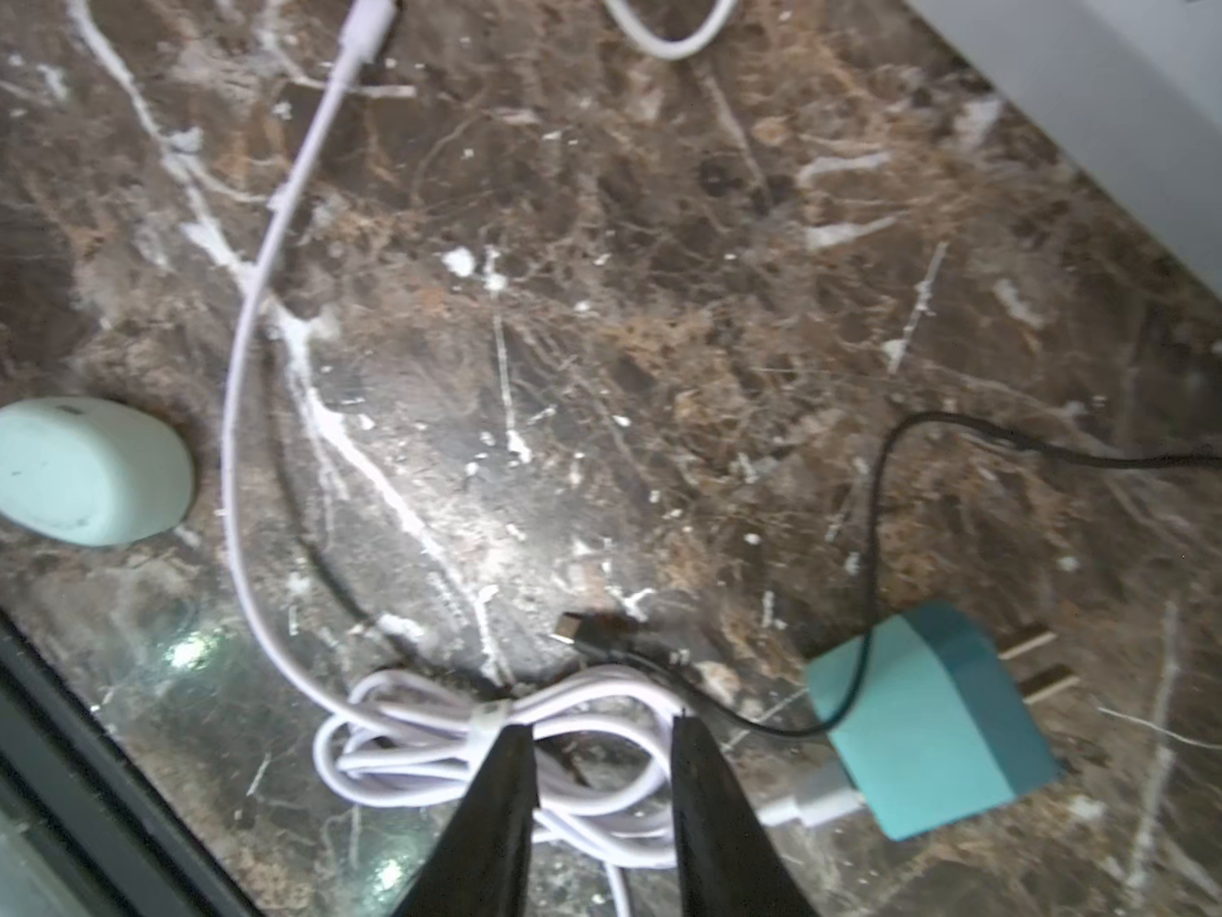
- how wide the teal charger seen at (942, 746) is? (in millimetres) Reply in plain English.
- The real width of the teal charger seen at (942, 746) is roughly 44 millimetres.
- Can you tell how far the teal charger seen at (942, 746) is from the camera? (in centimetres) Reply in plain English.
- The camera sees the teal charger seen at (942, 746) at a depth of 12.5 centimetres.
